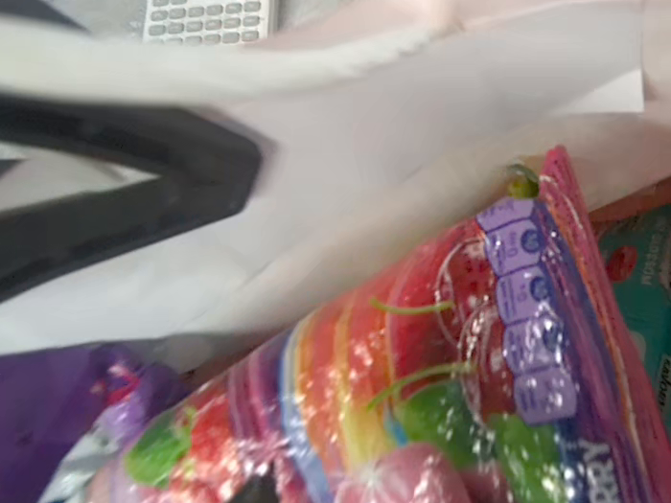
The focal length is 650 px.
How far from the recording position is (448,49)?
0.350ft

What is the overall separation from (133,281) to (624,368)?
9.9 centimetres

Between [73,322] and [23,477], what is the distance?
0.03 meters

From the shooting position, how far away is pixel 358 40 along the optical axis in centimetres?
10.9

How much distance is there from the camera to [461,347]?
0.395 ft

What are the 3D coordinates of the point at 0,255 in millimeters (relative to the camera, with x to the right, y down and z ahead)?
(-50, -1, 123)

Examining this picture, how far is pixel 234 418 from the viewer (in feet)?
0.46

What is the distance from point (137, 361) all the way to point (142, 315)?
1.1 centimetres

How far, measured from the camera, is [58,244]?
0.411 feet

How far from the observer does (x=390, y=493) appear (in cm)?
12.2

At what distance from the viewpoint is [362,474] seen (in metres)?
0.12

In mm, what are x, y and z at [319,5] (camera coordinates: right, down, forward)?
(-9, -143, 403)

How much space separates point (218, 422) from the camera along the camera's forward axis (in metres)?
0.14

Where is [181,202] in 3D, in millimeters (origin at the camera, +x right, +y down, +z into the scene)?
(-26, -9, 130)

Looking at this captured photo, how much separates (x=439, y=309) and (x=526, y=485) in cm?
3.2

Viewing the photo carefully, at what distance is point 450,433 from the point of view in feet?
0.39

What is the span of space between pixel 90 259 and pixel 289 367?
3.9cm
